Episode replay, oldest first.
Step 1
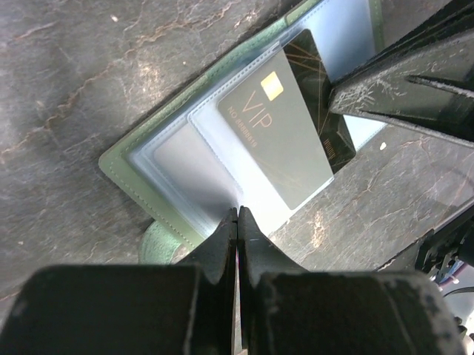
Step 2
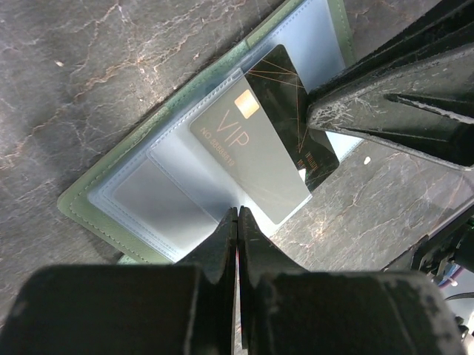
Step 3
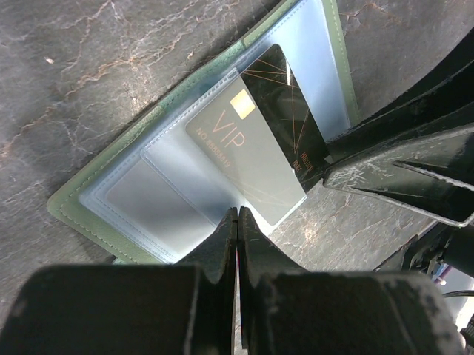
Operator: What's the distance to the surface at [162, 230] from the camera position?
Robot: 13.4 centimetres.
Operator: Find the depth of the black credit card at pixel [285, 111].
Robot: 14.1 centimetres.
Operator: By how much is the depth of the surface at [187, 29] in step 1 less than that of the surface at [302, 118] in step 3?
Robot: 3.3 centimetres.
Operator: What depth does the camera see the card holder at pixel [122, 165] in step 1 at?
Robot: 12.0 centimetres.
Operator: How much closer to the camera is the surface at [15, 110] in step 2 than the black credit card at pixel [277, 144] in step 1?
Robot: 5.5 centimetres.
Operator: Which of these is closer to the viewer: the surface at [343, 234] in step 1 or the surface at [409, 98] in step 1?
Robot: The surface at [409, 98] in step 1.
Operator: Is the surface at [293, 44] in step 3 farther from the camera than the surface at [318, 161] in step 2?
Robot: Nope.
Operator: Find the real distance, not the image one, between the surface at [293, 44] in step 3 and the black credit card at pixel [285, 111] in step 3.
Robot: 3.3 centimetres.
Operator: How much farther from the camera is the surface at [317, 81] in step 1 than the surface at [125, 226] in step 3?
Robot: 2.2 centimetres.
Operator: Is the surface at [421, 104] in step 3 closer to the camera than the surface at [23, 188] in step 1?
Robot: Nope.
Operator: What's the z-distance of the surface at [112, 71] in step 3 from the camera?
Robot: 10.5 centimetres.
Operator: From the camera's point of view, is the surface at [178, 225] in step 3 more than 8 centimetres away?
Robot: Yep.
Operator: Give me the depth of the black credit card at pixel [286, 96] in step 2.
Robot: 14.0 centimetres.
